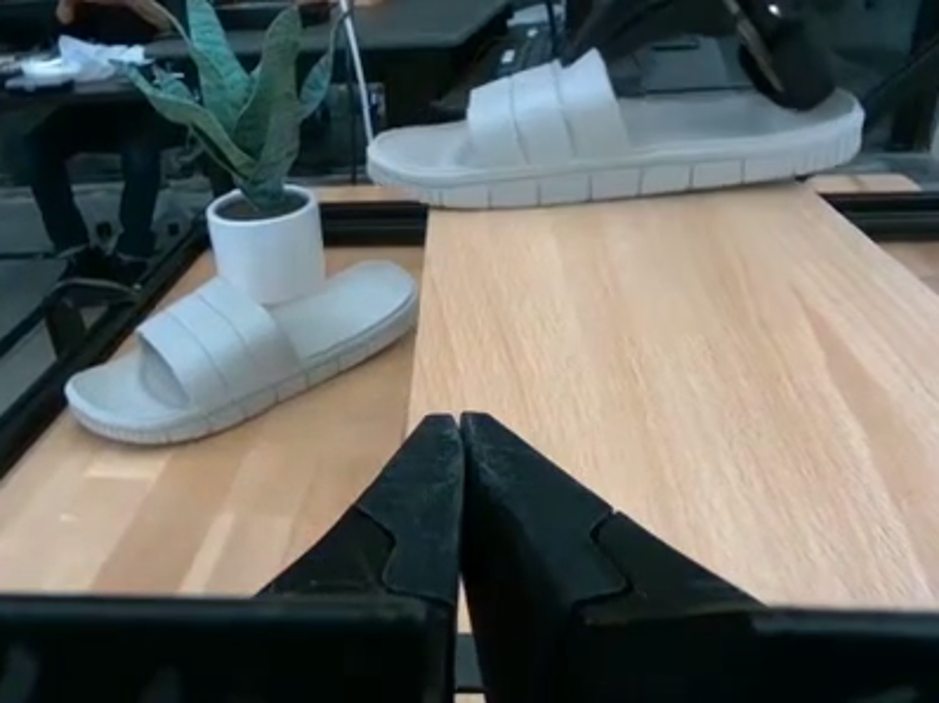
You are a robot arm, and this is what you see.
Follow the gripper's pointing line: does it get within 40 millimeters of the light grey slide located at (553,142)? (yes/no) No.
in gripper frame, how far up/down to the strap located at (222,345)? Down by 13.2 centimeters.
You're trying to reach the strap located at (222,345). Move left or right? Left.
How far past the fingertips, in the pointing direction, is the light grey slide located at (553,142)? 29.8 centimeters.
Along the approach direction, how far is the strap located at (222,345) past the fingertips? 36.0 centimeters.
